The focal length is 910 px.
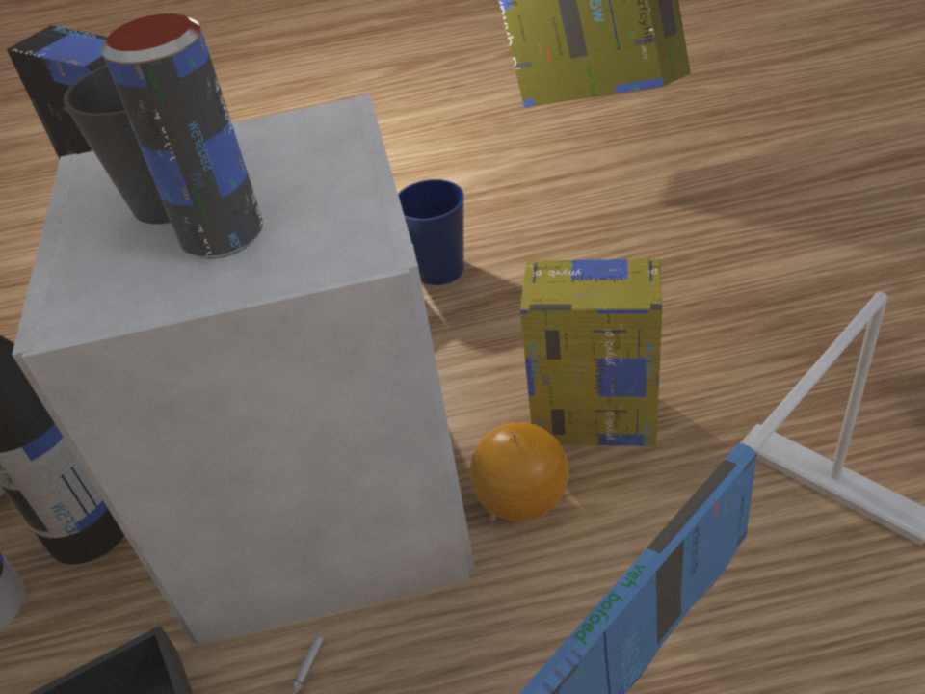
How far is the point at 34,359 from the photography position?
0.51 meters

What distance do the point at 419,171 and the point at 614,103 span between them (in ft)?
0.97

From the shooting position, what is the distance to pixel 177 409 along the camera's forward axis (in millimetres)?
558

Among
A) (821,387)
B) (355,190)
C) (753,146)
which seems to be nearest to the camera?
(355,190)

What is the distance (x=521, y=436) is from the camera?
0.75m

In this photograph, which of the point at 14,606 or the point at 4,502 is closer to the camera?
the point at 14,606

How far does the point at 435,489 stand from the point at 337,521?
7.4cm

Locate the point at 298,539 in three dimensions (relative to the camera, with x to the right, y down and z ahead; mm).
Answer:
(-119, 140, 663)

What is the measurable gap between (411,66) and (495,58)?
132 millimetres

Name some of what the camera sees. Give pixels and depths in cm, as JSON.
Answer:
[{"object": "cup", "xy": [436, 232], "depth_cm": 96.3}, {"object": "box", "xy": [594, 349], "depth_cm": 74.6}]

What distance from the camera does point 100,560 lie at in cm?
79.9

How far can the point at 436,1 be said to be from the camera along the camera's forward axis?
62.97 inches

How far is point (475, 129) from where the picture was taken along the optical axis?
1.26 metres

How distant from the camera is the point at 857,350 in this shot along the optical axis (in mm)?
877

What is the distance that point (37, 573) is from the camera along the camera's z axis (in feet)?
2.61

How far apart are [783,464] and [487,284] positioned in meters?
0.38

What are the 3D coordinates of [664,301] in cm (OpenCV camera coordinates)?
(21.2, -4.8, 96.0)

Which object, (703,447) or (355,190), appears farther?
(703,447)
